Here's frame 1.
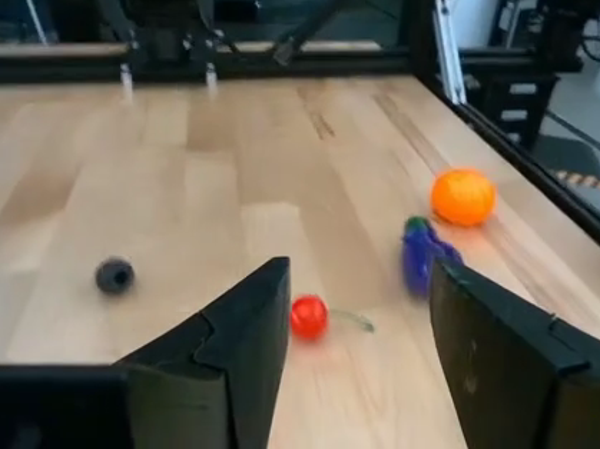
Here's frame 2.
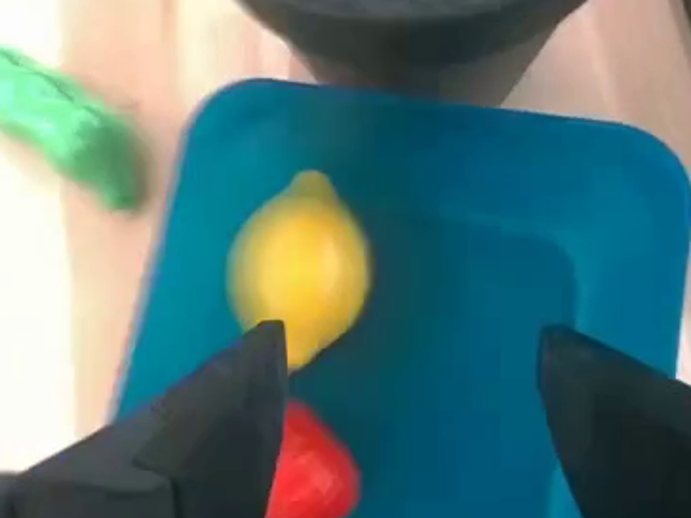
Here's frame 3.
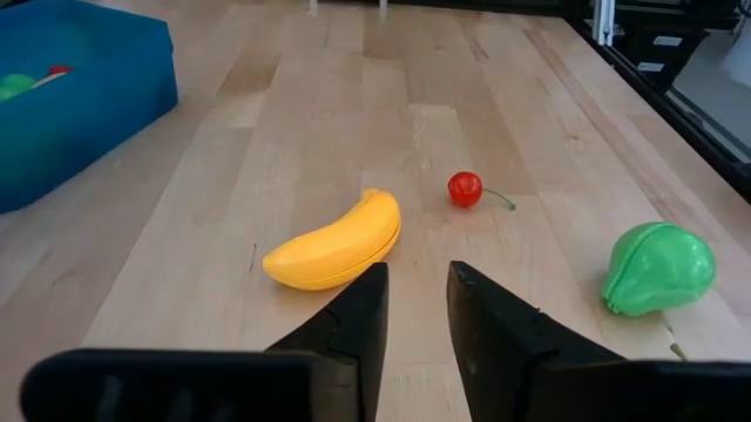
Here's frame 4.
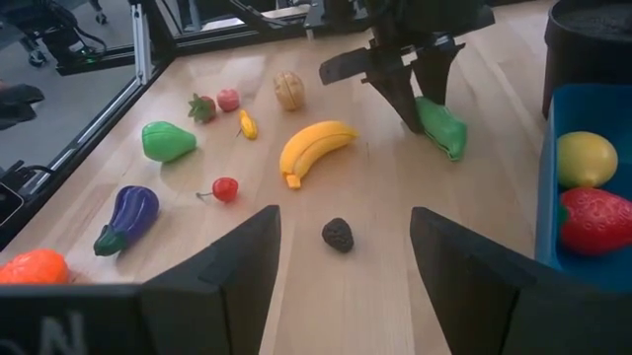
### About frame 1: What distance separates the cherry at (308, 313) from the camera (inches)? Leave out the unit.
10.5

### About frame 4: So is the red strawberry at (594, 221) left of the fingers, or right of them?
right

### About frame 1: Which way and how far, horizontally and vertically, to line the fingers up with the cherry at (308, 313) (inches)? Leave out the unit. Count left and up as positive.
0.7, -3.9

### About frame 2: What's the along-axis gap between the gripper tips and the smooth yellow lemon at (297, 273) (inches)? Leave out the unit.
2.8

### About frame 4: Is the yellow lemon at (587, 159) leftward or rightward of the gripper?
right

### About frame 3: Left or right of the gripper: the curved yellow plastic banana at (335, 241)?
left

